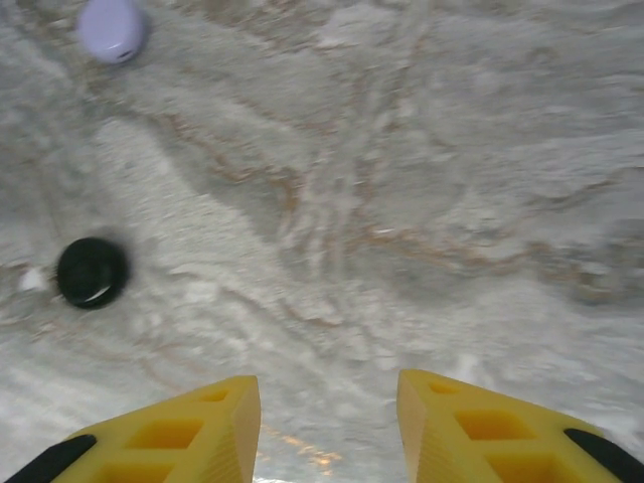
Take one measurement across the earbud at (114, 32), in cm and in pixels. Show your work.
Physical size ≈ 5.0 cm
Endpoints: (77, 32), (146, 32)
Size in pixels = 146 - 77 = 69 px
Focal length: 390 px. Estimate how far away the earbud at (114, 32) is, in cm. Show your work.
Distance = focal length · physical size / size in pixels = 390 · 5.0 / 69 = 28.3 cm
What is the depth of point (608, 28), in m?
0.233
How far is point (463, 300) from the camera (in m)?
0.227
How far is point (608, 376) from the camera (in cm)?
20.8
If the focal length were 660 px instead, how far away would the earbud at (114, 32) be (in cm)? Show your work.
Distance = focal length · physical size / size in pixels = 660 · 5.0 / 69 = 47.8 cm
